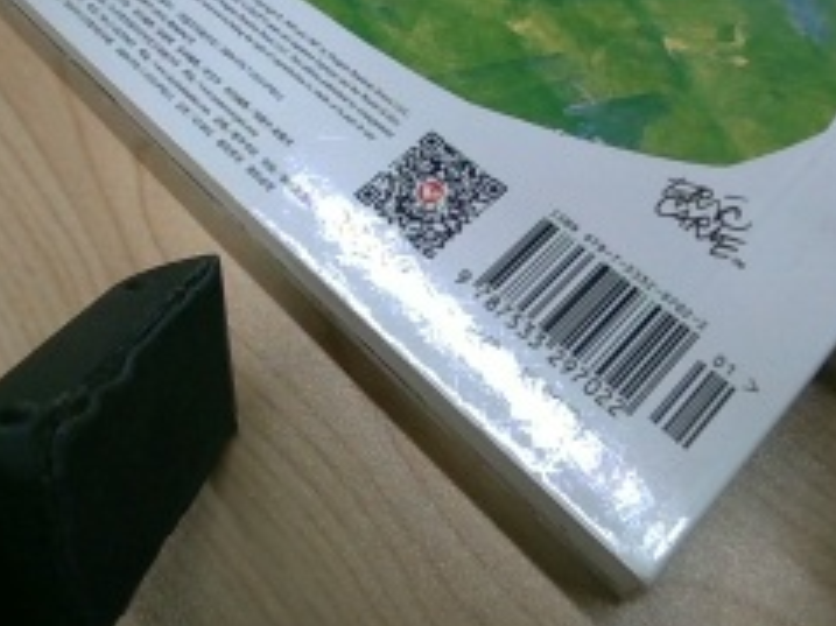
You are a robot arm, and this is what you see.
right or left: to end up in the horizontal centre of the frame, which way does the barcode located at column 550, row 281 move?
left
Against the book, is the QR code down or up in the picture?
down
Is the QR code to the right of the book or to the left of it, in the image?
left
Which way in the image, up or down, should the robot move the barcode to put it at the book?
up
is the barcode less than 0.023 m across
True or false?
true
So the gripper opens to 0.032 m. Is the QR code too wide for it? True or false?
false
